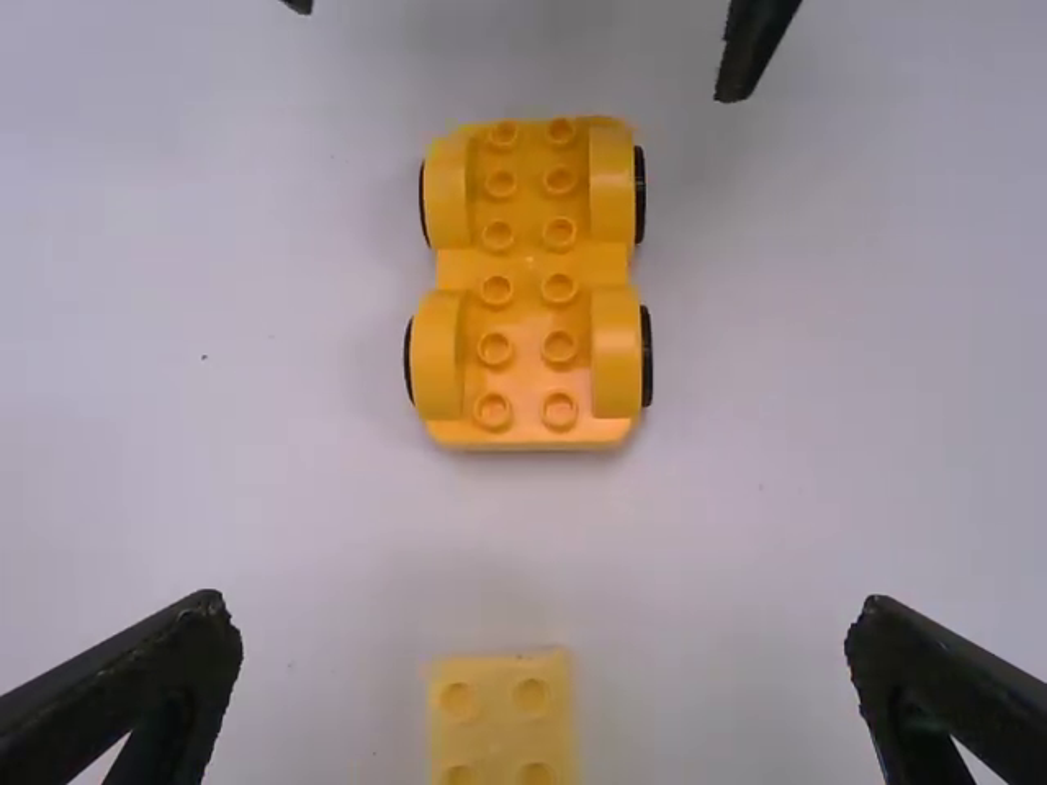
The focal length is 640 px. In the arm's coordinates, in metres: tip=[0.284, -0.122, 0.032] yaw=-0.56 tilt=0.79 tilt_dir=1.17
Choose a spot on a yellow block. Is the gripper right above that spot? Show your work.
Yellow block: pixel (499, 710)
Where the gripper would land: (586, 623)
Gap right in the image ≈ -0.017 m
Gap up in the image ≈ -0.018 m
Image right, in the arm's axes = (cos(yaw), sin(yaw)) = (cos(-0.56), sin(-0.56)) = (0.847, -0.531)
Image up, in the arm's axes = (-sin(yaw), cos(yaw)) = (0.531, 0.847)
Move = gap right × image right + gap up × image up = -0.017 × (0.847, -0.531) + (-0.018) × (0.531, 0.847) = (-0.024, -0.006) m
New position = tip + move = (0.284, -0.122) + (-0.024, -0.006) = (0.260, -0.128) m
Distance to move = √((-0.024)² + (-0.006)²) = 0.025 m
Lined up (within 0.02 m)? 0.025 ≥ 0.02, so no
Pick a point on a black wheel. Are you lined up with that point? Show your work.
Black wheel: pixel (645, 314)
Where the gripper would land: (586, 623)
Gap right in the image ≈ 0.020 m
Gap up in the image ≈ 0.072 m
Image right, in the arm's axes = (cos(yaw), sin(yaw)) = (cos(-0.56), sin(-0.56)) = (0.847, -0.531)
Image up, in the arm's axes = (-sin(yaw), cos(yaw)) = (0.531, 0.847)
Move = gap right × image right + gap up × image up = 0.020 × (0.847, -0.531) + 0.072 × (0.531, 0.847) = (0.055, 0.050) m
New position = tip + move = (0.284, -0.122) + (0.055, 0.050) = (0.339, -0.072) m
Distance to move = √(0.055² + 0.050²) = 0.074 m
Lined up (within 0.02 m)? 0.074 ≥ 0.02, so no
